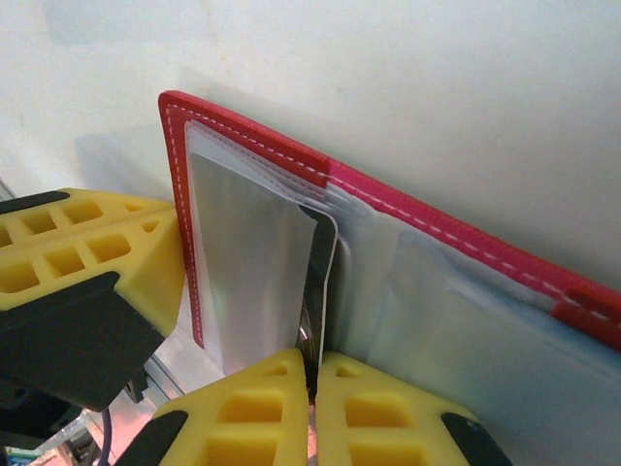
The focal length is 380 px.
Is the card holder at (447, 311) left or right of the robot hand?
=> Easy: right.
